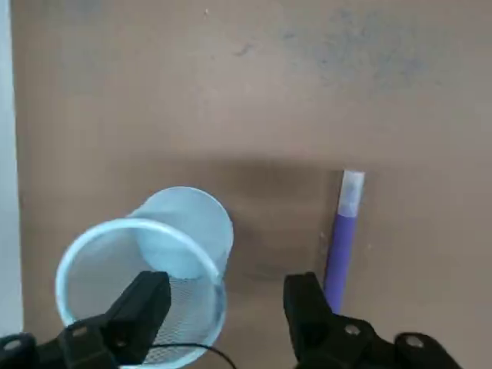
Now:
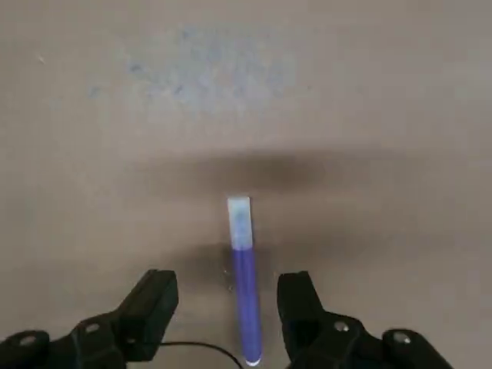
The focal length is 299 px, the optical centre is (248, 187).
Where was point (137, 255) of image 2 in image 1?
[247, 206]
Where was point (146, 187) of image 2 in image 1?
[272, 146]
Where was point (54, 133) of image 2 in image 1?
[200, 81]
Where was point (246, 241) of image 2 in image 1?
[352, 209]
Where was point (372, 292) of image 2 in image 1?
[446, 277]
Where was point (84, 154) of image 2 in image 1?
[223, 106]
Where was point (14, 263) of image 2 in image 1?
[134, 194]
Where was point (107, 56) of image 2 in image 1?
[267, 20]
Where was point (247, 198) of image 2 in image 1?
[362, 173]
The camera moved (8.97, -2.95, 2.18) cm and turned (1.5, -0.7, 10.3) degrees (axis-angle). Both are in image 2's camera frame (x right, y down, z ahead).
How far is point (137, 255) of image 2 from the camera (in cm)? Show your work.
Same point in image 1: (247, 206)
Lens distortion: small
Corrected for the turn = (247, 206) rotated by (-1.5, 0.7, -10.3) degrees = (255, 213)
Parallax in x = 255 - 137 = 118 px
Pixels from centre = 255 - 248 = 7 px
Depth = (focal length * move right - pixels from centre * move ahead) / parallax = (299 * 8.97 - 7 * 2.18) / 118 = (2682.03 - 15.26) / 118 = 2666.77 / 118 = 22.6 cm
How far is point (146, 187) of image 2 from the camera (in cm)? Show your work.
Same point in image 1: (272, 146)
Lens distortion: small
Corrected for the turn = (272, 146) rotated by (-1.5, 0.7, -10.3) degrees = (269, 150)
Parallax in x = 269 - 146 = 123 px
Pixels from centre = 269 - 248 = 21 px
Depth = (focal length * move right - pixels from centre * move ahead) / parallax = (299 * 8.97 - 21 * 2.18) / 123 = (2682.03 - 45.78) / 123 = 2636.25 / 123 = 21.4 cm
